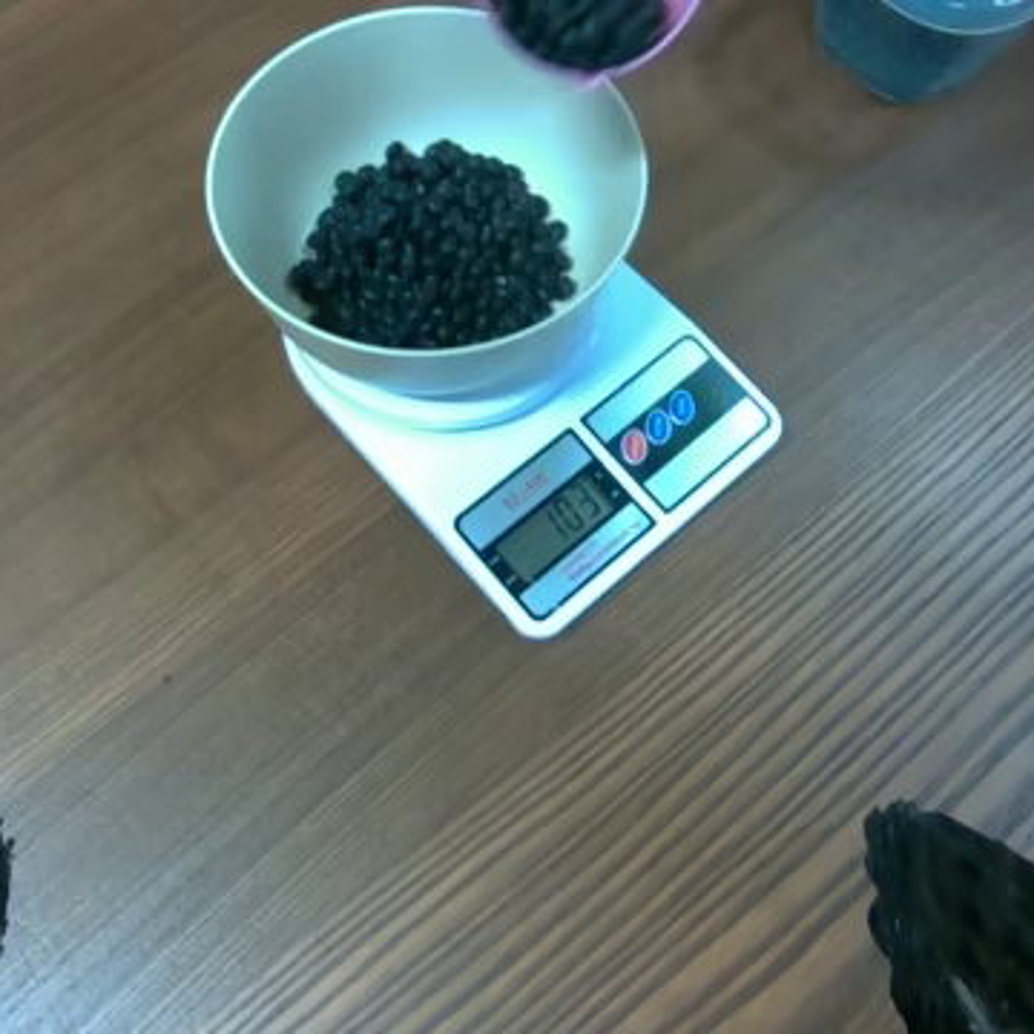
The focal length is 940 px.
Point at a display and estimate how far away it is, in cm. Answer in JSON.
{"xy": [575, 512], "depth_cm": 39.1}
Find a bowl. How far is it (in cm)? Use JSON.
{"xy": [409, 73], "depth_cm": 39.9}
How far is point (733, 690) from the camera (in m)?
0.38
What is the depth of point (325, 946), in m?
0.35
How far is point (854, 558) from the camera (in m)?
0.40
